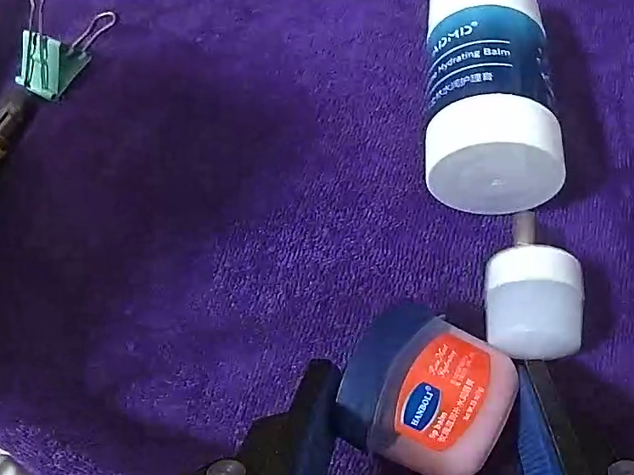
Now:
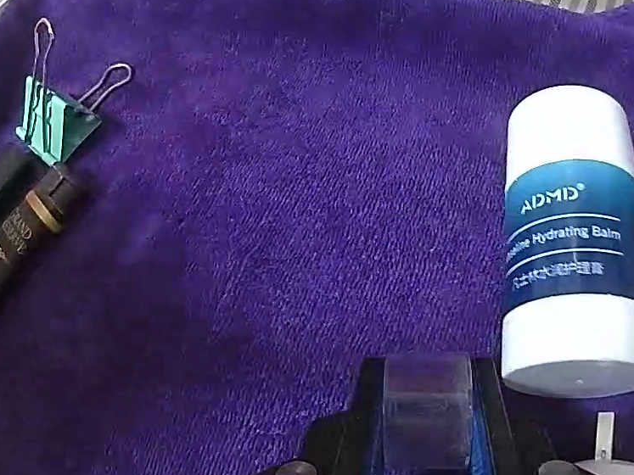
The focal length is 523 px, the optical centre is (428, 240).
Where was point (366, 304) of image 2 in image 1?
[322, 155]
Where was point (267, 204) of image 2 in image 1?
[237, 95]
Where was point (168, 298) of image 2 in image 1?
[156, 180]
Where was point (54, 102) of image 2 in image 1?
[50, 44]
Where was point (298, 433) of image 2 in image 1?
[268, 267]
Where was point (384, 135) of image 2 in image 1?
[335, 30]
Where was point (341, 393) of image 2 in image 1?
[304, 229]
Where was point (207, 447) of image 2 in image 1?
[190, 293]
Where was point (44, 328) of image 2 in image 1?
[49, 228]
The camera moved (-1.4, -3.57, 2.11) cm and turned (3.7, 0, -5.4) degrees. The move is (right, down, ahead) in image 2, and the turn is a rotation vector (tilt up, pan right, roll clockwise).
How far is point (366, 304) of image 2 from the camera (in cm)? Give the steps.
Same point in image 1: (322, 155)
Lens distortion: small
With the camera's turn undone = (322, 155) rotated by (-3.7, 0, 5.4) degrees = (330, 180)
Parallax in y = 180 − 304 = -124 px
Pixels from centre = 180 − 240 = -60 px
Depth = (focal length × move down − pixels from centre × move ahead) / parallax = (523 × (-3.57) − (-60) × 2.11) / (-124) = (-1867.11 − (-126.6)) / (-124) = -1740.51 / (-124) = 14.0 cm
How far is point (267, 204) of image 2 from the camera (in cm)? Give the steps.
Same point in image 1: (237, 95)
Lens distortion: too large to triangulate
Depth ≈ 15.4 cm
